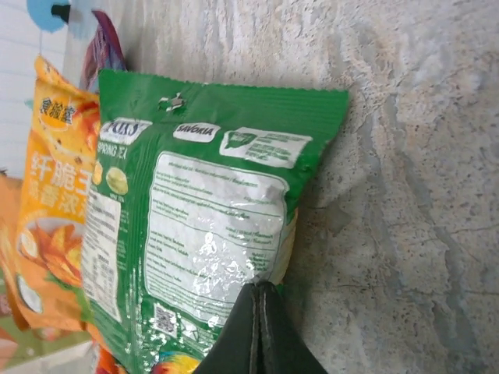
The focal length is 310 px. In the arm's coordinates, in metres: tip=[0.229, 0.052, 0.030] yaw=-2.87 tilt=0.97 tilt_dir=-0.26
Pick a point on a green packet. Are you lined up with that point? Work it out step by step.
Green packet: pixel (202, 218)
Spot straight below the gripper: (306, 284)
Error right in the picture: about -0.017 m
Error up in the picture: about 0.024 m
Picture right, in the arm's axes = (cos(yaw), sin(yaw)) = (cos(-2.87), sin(-2.87)) = (-0.963, -0.268)
Picture up, in the arm's axes = (-sin(yaw), cos(yaw)) = (0.268, -0.963)
Move = error right * picture right + error up * picture up = -0.017 * (-0.963, -0.268) + 0.024 * (0.268, -0.963) = (0.023, -0.019) m
Target = tip + move = (0.229, 0.052) + (0.023, -0.019) = (0.252, 0.033) m
Distance to move = sqrt(0.023^2 + (-0.019)^2) = 0.030 m
Lined up (within 0.02 m)? 0.030 >= 0.02, so no
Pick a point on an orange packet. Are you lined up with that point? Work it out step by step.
Orange packet: pixel (58, 195)
Spot straight below the gripper: (306, 284)
Error right in the picture: about -0.151 m
Error up in the picture: about 0.029 m
Picture right, in the arm's axes = (cos(yaw), sin(yaw)) = (cos(-2.87), sin(-2.87)) = (-0.963, -0.268)
Picture up, in the arm's axes = (-sin(yaw), cos(yaw)) = (0.268, -0.963)
Move = error right * picture right + error up * picture up = -0.151 * (-0.963, -0.268) + 0.029 * (0.268, -0.963) = (0.153, 0.013) m
Target = tip + move = (0.229, 0.052) + (0.153, 0.013) = (0.382, 0.065) m
Distance to move = sqrt(0.153^2 + 0.013^2) = 0.154 m
Lined up (within 0.02 m)? 0.154 >= 0.02, so no
